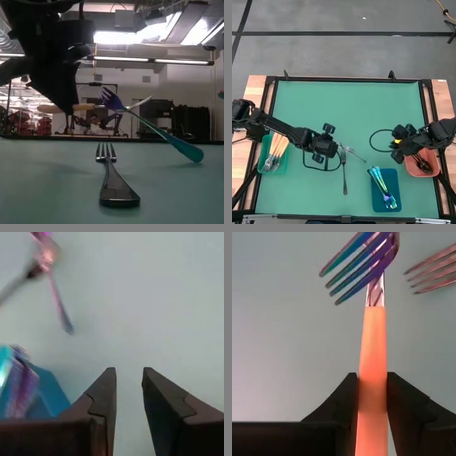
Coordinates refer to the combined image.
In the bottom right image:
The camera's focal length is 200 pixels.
Tell the distance of the fingers tips to the orange-handled fork at (372, 356). In centimeters, please. Round it. Leave out the unit.
2

